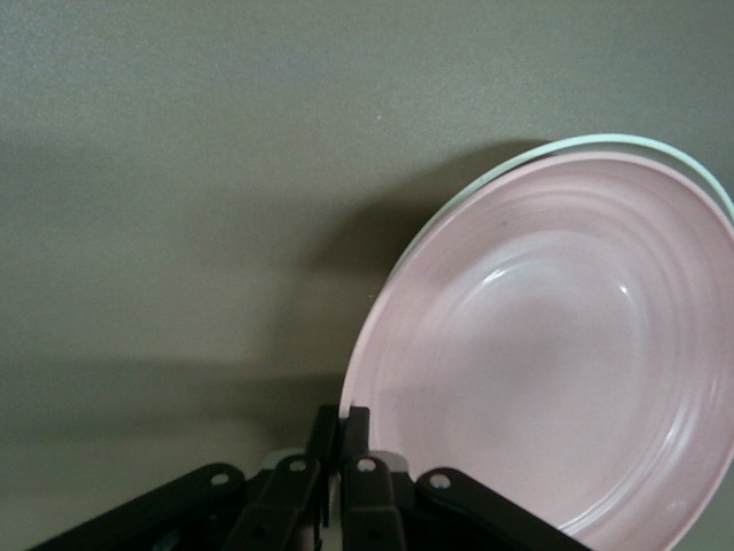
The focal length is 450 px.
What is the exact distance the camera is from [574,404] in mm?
203

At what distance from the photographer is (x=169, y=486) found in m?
0.11

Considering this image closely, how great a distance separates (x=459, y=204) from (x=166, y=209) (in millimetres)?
104

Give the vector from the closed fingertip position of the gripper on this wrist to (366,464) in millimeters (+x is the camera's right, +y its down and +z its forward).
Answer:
(9, -13, -46)

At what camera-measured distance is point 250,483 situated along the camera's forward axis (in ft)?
0.38

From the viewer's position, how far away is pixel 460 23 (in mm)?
165

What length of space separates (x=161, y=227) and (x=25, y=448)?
0.338 feet

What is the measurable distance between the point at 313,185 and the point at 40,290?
105 mm

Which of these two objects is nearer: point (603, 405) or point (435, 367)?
point (435, 367)

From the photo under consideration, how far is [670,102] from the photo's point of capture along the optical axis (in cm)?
19.6

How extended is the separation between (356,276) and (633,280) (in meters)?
0.12

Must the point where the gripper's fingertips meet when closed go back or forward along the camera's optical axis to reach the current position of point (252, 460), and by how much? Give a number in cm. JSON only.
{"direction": "forward", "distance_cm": 3.3}

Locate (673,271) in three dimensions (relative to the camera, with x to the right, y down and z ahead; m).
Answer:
(0.128, -0.004, 0.186)

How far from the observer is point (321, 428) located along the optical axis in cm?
14.3

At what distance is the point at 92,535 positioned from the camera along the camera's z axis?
0.296ft

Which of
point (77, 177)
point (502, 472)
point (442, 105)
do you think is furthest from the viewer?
point (502, 472)

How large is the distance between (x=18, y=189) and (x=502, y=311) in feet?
0.59

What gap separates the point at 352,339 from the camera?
0.627 feet

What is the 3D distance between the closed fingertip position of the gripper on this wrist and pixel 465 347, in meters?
0.06

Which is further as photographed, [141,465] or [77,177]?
[141,465]

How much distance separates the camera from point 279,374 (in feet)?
0.62

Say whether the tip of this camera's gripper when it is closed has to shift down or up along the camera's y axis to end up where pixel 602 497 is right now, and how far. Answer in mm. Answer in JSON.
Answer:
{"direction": "down", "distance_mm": 41}

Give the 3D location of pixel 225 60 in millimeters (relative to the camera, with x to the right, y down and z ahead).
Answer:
(-50, -75, 151)

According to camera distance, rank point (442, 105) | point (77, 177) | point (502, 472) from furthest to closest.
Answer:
1. point (502, 472)
2. point (442, 105)
3. point (77, 177)

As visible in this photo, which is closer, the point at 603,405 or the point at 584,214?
the point at 584,214

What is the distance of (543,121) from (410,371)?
0.383ft

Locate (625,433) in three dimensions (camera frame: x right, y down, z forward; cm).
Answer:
(12.1, 7.3, 21.0)
